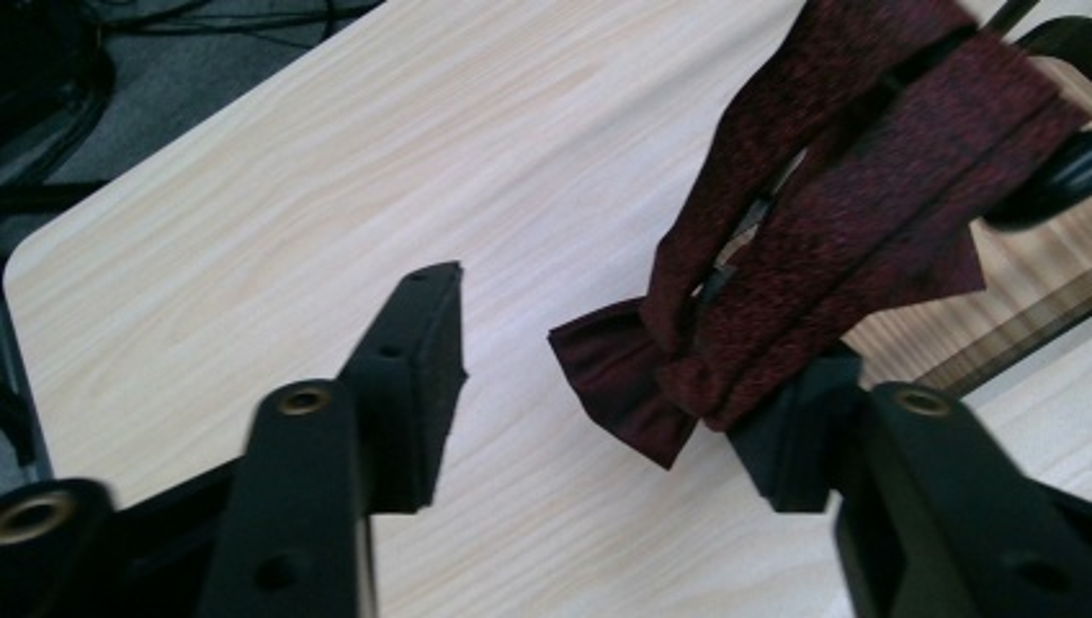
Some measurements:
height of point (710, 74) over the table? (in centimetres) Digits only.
0.0
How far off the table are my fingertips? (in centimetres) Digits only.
14.0
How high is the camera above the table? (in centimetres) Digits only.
24.8
